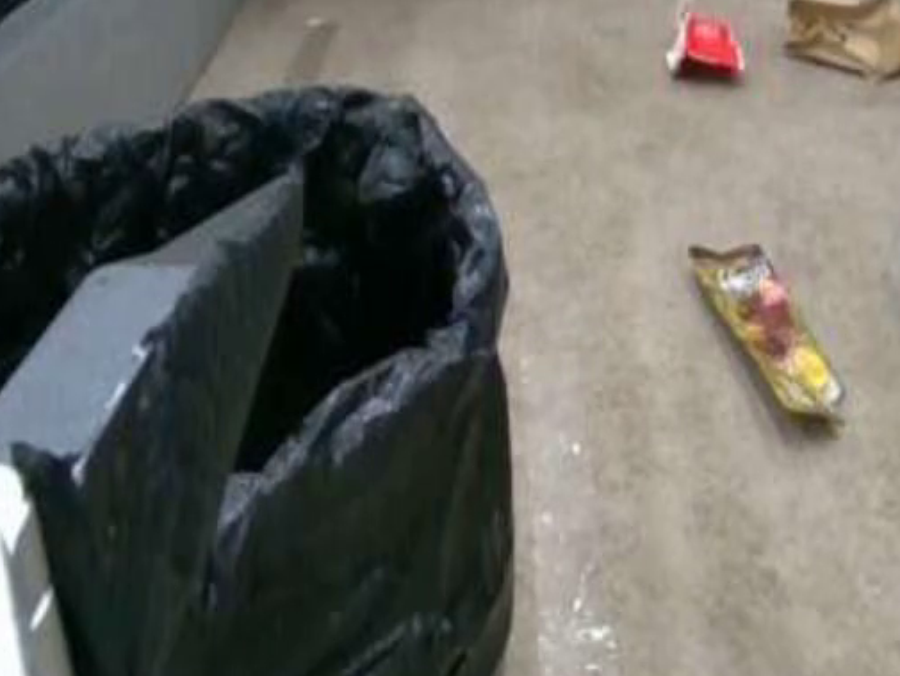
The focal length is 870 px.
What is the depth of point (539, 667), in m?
0.53
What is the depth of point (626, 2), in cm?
134.7
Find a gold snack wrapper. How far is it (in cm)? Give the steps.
Position in the image: (767, 330)
Edge pixels: (719, 250), (825, 425)
Size in the image = √((825 - 719)² + (425 - 250)²) = 205 px
True size ≈ 18.4 cm
Distance = focal length · true size / size in the image = 870 · 18.4 / 205 = 78.1 cm
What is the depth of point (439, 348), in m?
0.29
